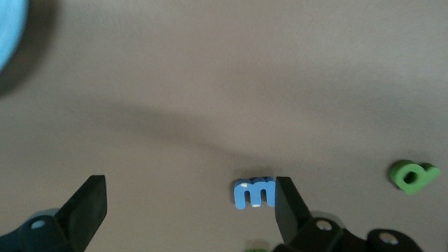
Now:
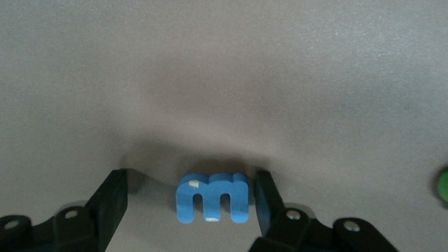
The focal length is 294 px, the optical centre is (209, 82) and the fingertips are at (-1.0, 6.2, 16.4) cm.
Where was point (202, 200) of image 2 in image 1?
[249, 194]
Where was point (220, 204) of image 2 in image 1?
[260, 196]
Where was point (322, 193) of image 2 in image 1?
[320, 185]
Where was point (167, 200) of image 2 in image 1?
[228, 195]
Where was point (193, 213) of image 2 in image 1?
[244, 203]
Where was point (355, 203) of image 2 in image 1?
[342, 190]
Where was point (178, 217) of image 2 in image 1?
[236, 205]
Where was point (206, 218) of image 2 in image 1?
[252, 205]
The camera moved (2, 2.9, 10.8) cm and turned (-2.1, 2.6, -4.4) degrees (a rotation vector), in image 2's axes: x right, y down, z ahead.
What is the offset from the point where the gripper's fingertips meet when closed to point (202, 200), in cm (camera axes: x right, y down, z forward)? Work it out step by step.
Match in image 1: (249, 194)
Lens distortion: small
Without the rotation = (249, 194) rotated by (2.1, -2.6, 4.4) degrees = (227, 184)
Parallax in x = 227 - 202 = 25 px
Pixels from centre = 227 - 209 = 18 px
Depth = (focal length * move right - pixels from centre * move ahead) / parallax = (294 * 2 - 18 * 10.8) / 25 = (588 - 194.4) / 25 = 393.6 / 25 = 15.7 cm
Right of the camera = (x - centre x) * depth / focal length = (202 - 209) * 15.7 / 294 = -0.4 cm
Down from the camera = (y - centre y) * depth / focal length = (200 - 82) * 15.7 / 294 = 6.3 cm
From the fingertips = (right, down, depth) - fingertips = (-0.4, 6.3, 15.7) - (-1.0, 6.2, 16.4) = (0.6, 0.1, -0.7) cm
Between the fingers? yes
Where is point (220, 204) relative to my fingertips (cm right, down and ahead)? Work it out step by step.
Match in image 1: (260, 196)
Lens distortion: small, but the point shifts too little to triangulate reliably
Estimated depth ≈ 15.1 cm
Right of the camera = (x - centre x) * depth / focal length = (220 - 209) * 15.1 / 294 = 0.6 cm
Down from the camera = (y - centre y) * depth / focal length = (204 - 82) * 15.1 / 294 = 6.3 cm
From the fingertips = (right, down, depth) - fingertips = (0.6, 6.3, 15.1) - (-1.0, 6.2, 16.4) = (1.6, 0.1, -1.3) cm
Between the fingers? yes
